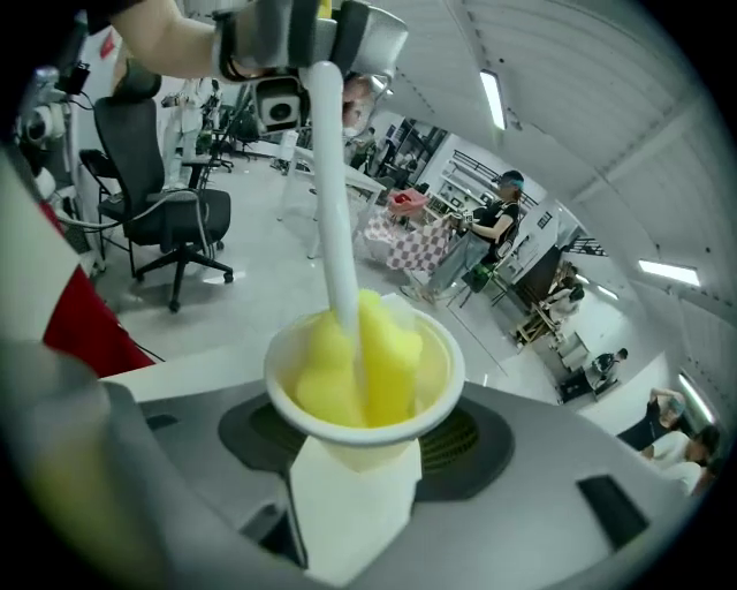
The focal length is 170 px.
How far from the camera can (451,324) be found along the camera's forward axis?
77.55 inches

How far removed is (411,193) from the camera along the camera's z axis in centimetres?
353.3

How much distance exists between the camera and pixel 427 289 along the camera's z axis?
210.3 centimetres

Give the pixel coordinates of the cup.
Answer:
[428, 360]
